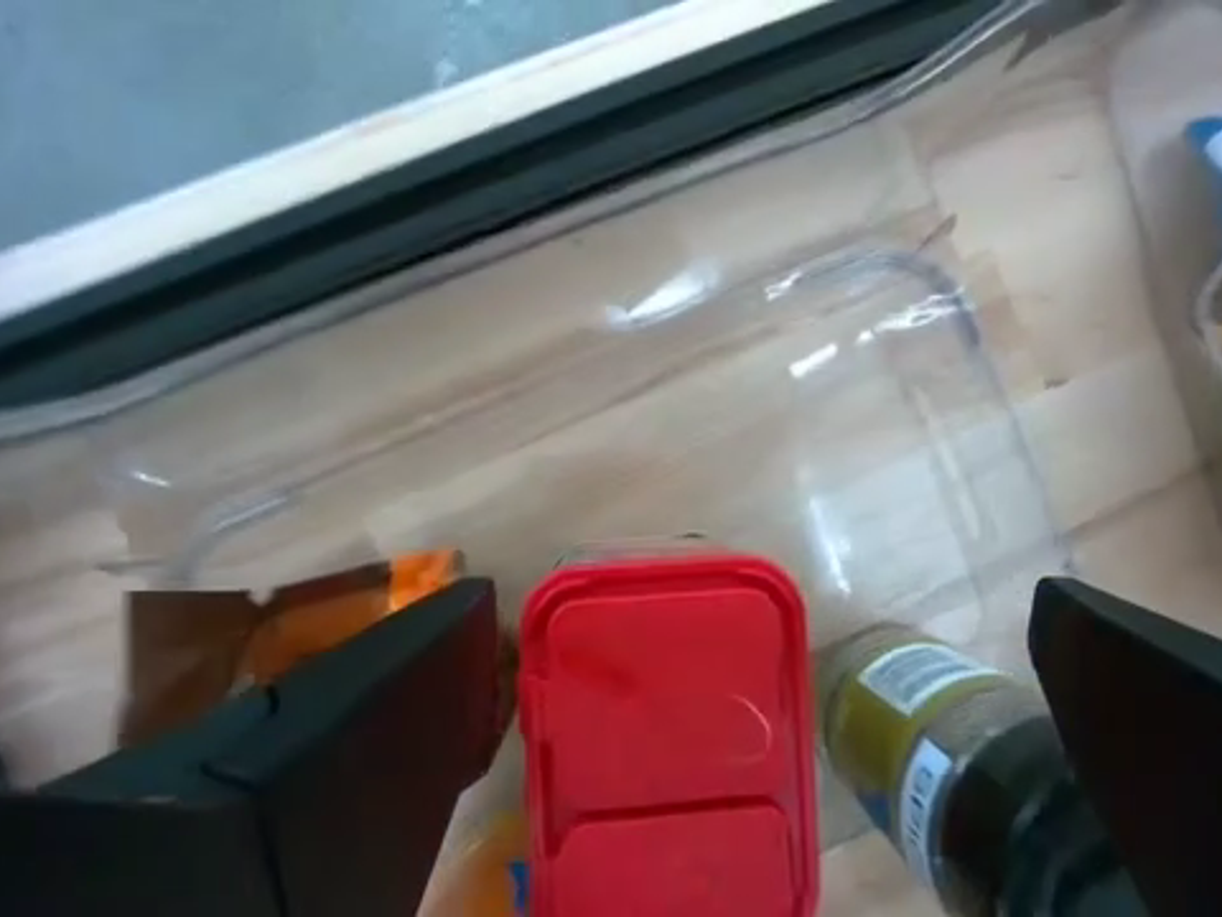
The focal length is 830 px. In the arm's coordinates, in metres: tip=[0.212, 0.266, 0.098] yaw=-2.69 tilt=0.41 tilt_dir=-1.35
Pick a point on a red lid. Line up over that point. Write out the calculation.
Red lid: at (668, 673)
Going straight down, the gripper lands at: (742, 592)
Gap right in the image ≈ -0.013 m
Gap up in the image ≈ -0.013 m
Image right, in the arm's axes = (cos(yaw), sin(yaw)) = (cos(-2.69), sin(-2.69)) = (-0.900, -0.436)
Image up, in the arm's axes = (-sin(yaw), cos(yaw)) = (0.436, -0.900)
Move = gap right × image right + gap up × image up = -0.013 × (-0.900, -0.436) + (-0.013) × (0.436, -0.900) = (0.006, 0.017) m
Target = tip + move = (0.212, 0.266) + (0.006, 0.017) = (0.218, 0.283) m
Length of the move = √(0.006² + 0.017²) = 0.018 m
Already lined up (within 0.02 m)? 0.018 < 0.02, so yes
